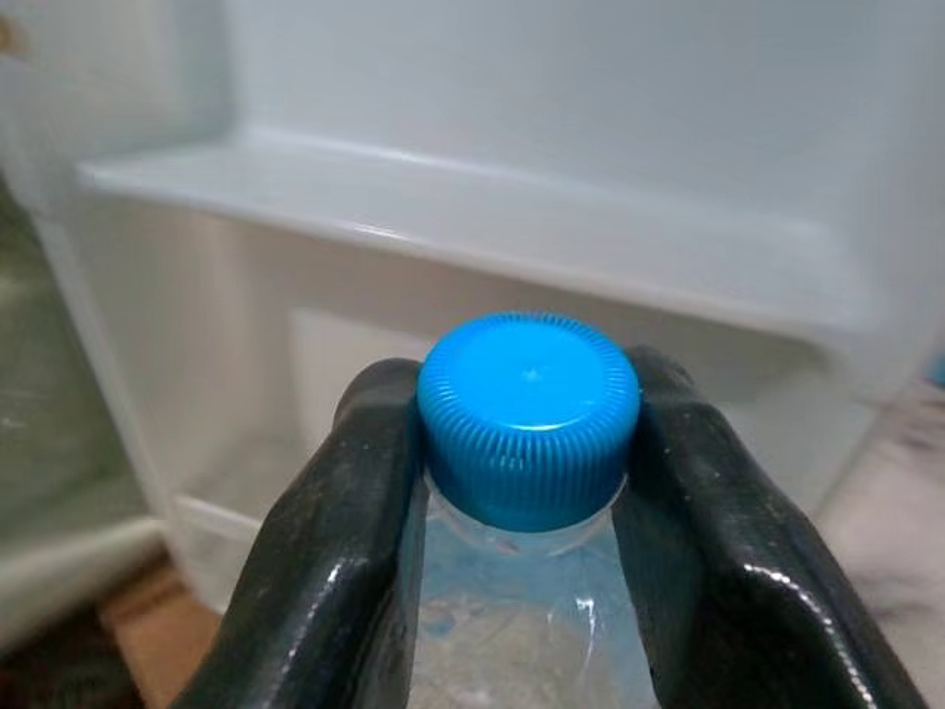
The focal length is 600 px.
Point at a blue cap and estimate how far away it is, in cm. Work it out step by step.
Position in the image: (529, 402)
Edges: (416, 396), (628, 444)
Apparent size = sqrt((628 - 416)^2 + (444 - 396)^2) = 217 px
Real size: about 2.8 cm
Distance = focal length * real size / apparent size = 600 * 2.8 / 217 = 7.7 cm
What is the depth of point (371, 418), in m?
0.07
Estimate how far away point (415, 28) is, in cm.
22.0
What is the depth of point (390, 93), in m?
0.24
